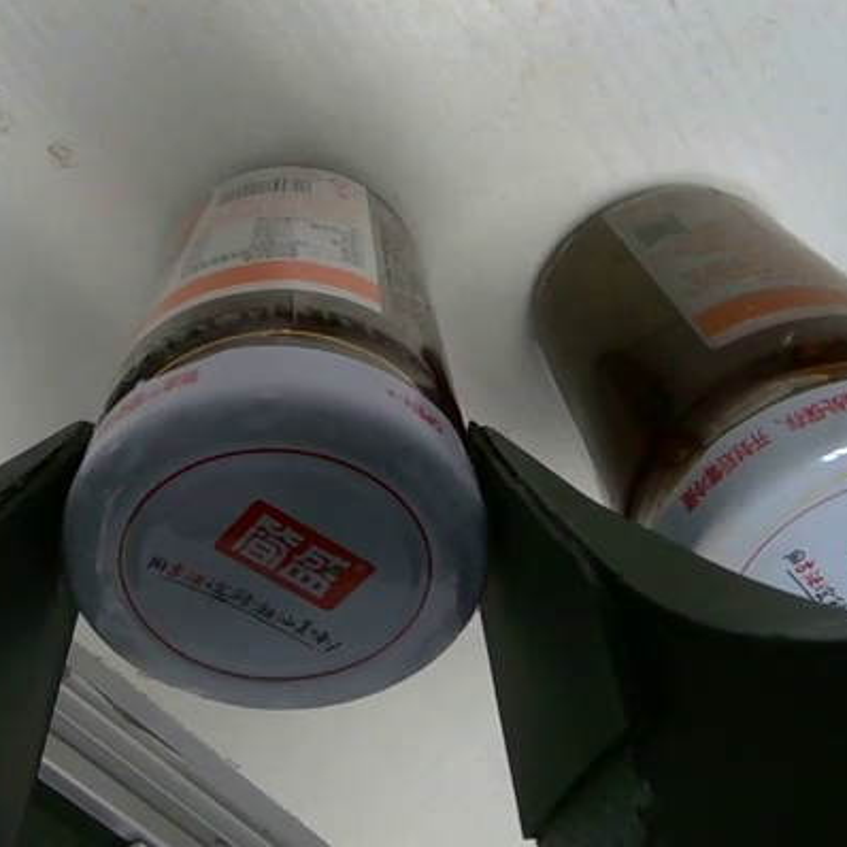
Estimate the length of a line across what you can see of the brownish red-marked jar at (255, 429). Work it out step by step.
Physical size: about 5.6 cm
Opposite edges: (121, 375), (484, 522)
Size in the image = sqrt((484 - 121)^2 + (522 - 375)^2) = 392 px
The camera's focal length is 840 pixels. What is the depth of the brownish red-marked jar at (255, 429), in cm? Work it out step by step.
Depth = focal length * physical size / size in the image = 840 * 5.6 / 392 = 12.0 cm
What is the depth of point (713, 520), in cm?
11.8
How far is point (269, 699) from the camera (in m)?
0.13
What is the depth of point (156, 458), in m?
0.11
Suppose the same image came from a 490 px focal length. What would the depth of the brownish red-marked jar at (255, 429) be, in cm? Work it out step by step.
Depth = focal length * physical size / size in the image = 490 * 5.6 / 392 = 7.0 cm
